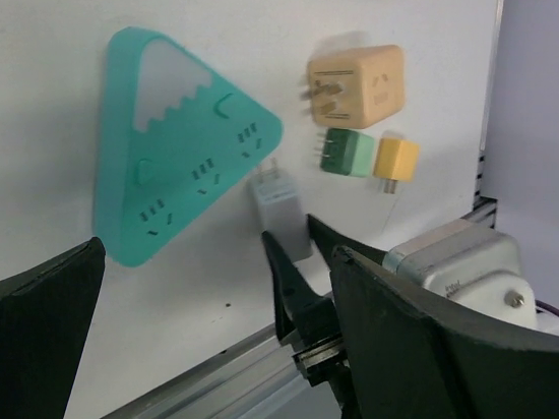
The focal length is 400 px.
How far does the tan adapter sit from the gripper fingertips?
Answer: 21.5 cm
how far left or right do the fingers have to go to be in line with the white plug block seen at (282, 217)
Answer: 4.3 cm right
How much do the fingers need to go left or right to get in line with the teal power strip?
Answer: 2.4 cm left
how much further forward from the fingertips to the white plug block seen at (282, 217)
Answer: 10.7 cm
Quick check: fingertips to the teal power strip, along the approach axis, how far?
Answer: 9.8 cm
